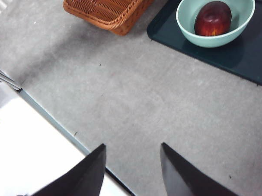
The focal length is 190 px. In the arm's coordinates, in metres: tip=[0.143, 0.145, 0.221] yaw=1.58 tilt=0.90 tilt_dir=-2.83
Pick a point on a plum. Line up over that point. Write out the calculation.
Plum: pixel (213, 18)
Where the gripper would land: (180, 180)
Error right in the image ≈ 0.087 m
Error up in the image ≈ 0.233 m
Image right, in the arm's axes = (cos(yaw), sin(yaw)) = (cos(1.58), sin(1.58)) = (-0.009, 1.000)
Image up, in the arm's axes = (-sin(yaw), cos(yaw)) = (-1.000, -0.009)
Move = error right × image right + error up × image up = 0.087 × (-0.009, 1.000) + 0.233 × (-1.000, -0.009) = (-0.234, 0.085) m
Target = tip + move = (0.143, 0.145) + (-0.234, 0.085) = (-0.091, 0.230) m
Distance to move = √((-0.234)² + 0.085²) = 0.249 m
Already lined up (within 0.02 m)? 0.249 ≥ 0.02, so no
